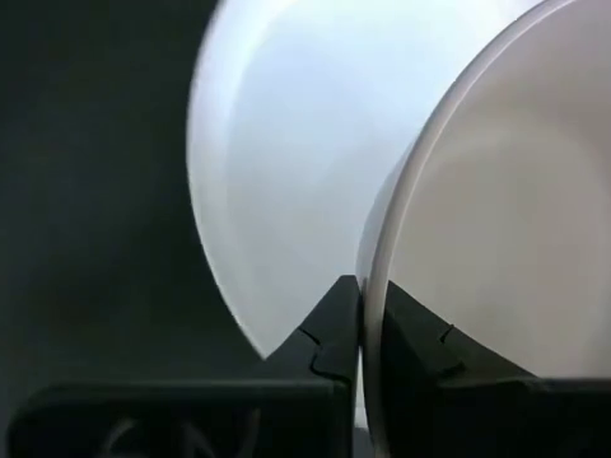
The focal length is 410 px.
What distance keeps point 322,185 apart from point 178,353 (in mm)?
100

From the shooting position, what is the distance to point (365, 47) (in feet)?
0.69

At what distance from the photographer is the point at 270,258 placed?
193 millimetres

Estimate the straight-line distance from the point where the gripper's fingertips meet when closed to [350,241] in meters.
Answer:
0.10

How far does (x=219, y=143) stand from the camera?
0.18 m

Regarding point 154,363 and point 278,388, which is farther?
point 154,363

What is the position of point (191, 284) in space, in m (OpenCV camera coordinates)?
(-0.049, 0.024, 0.184)

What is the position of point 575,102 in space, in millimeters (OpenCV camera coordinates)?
(87, -41, 126)

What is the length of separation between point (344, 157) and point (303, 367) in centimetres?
15.8

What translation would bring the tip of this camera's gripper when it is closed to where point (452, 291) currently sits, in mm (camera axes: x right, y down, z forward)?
(32, 3, 27)

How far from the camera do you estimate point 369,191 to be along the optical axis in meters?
0.21

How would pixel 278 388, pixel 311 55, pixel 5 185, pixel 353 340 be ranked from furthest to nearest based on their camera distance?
pixel 311 55, pixel 5 185, pixel 353 340, pixel 278 388

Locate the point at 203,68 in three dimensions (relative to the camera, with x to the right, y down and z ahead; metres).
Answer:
(-0.043, -0.068, 0.176)

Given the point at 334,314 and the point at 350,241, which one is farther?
the point at 350,241

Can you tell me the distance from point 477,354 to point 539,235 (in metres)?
0.10

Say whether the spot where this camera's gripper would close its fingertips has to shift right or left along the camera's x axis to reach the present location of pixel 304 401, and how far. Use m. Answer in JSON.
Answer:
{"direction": "left", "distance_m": 0.017}

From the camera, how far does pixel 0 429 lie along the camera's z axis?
0.16 m

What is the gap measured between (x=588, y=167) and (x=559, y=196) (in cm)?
1.5

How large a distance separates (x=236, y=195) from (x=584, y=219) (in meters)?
0.14

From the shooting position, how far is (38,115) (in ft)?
0.54

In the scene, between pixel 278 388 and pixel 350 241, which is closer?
pixel 278 388

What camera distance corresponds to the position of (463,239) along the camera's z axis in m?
0.13

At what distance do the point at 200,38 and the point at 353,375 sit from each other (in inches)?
6.81

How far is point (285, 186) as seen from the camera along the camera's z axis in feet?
0.64

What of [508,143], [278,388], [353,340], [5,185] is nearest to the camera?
[278,388]

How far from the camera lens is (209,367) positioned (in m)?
0.19

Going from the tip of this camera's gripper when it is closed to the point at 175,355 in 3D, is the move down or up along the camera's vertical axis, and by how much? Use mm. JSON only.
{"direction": "down", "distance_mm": 37}
